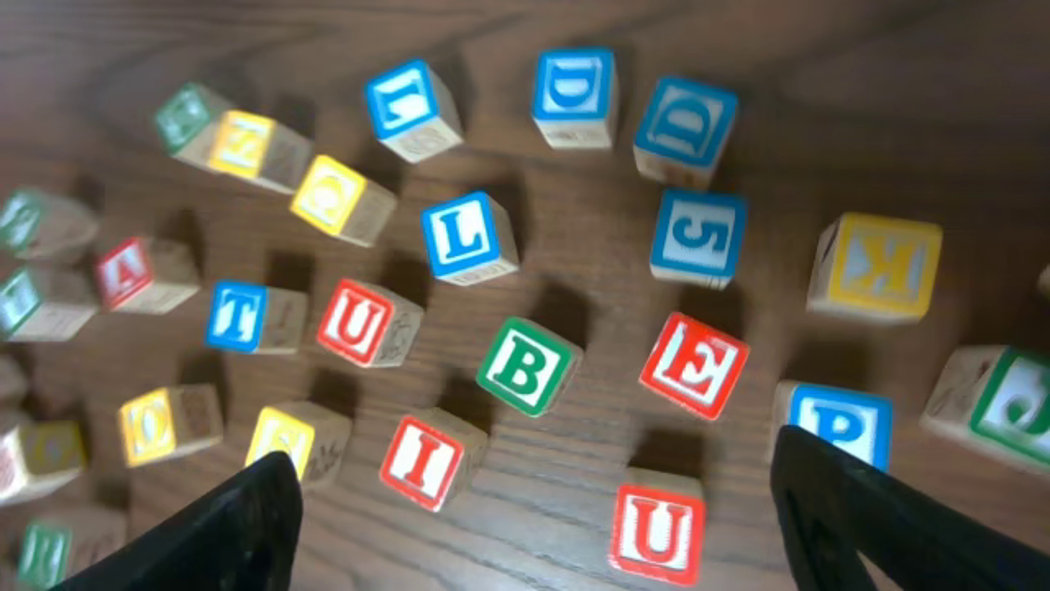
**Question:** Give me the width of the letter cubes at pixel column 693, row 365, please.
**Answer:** 3.0cm

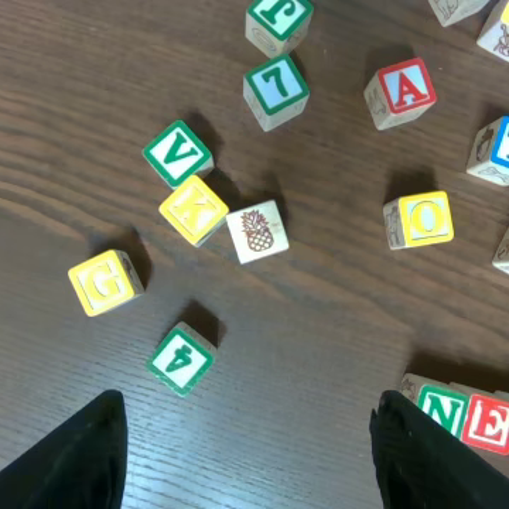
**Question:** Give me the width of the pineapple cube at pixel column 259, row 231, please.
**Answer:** 3.1cm

